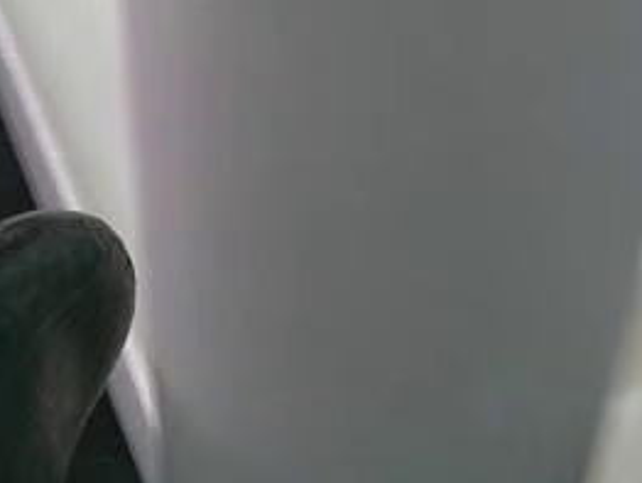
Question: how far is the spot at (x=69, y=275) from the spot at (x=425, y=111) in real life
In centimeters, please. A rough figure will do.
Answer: 3

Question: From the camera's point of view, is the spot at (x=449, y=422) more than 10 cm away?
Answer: no

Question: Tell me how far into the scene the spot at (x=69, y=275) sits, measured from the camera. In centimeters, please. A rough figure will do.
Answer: 8

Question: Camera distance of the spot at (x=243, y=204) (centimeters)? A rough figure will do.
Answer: 8

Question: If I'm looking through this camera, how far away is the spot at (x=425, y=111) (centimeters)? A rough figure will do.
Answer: 7

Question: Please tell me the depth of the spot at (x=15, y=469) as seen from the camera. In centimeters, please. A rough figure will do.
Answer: 7

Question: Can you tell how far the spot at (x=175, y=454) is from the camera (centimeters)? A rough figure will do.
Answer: 9

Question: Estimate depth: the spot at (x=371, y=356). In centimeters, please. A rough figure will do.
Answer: 8

